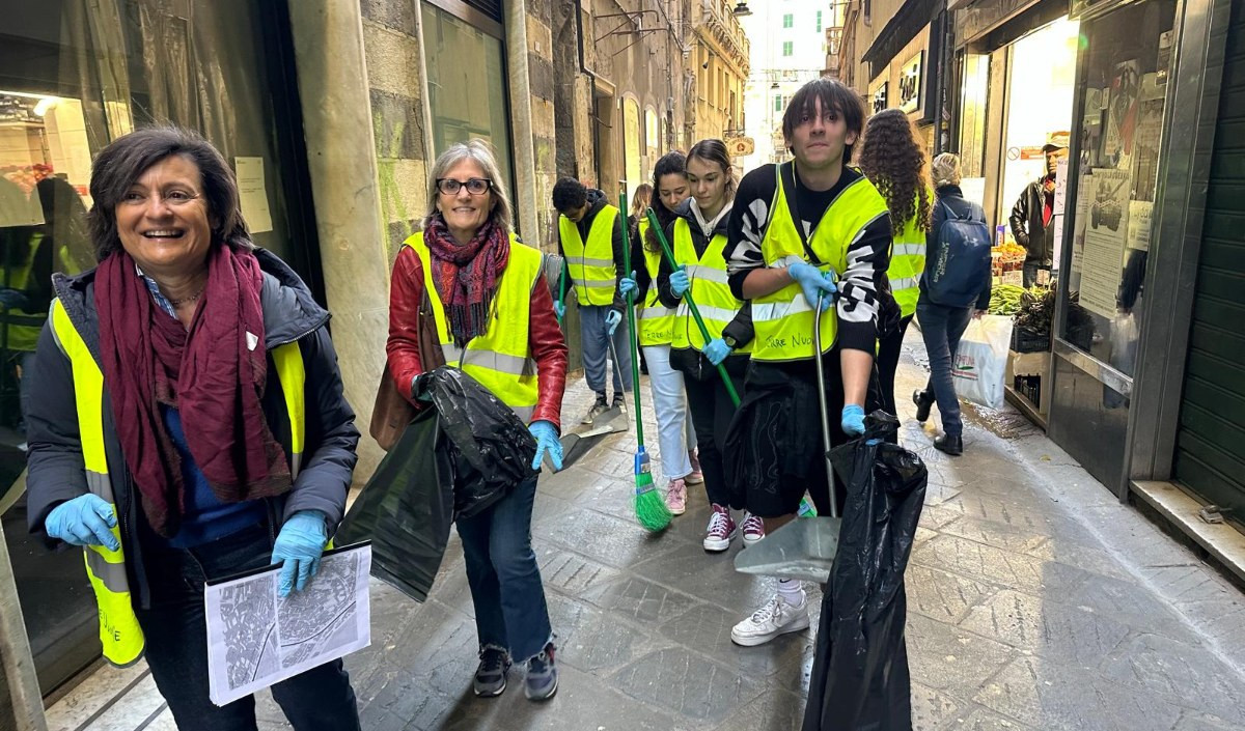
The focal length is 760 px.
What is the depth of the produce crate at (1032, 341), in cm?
546.1
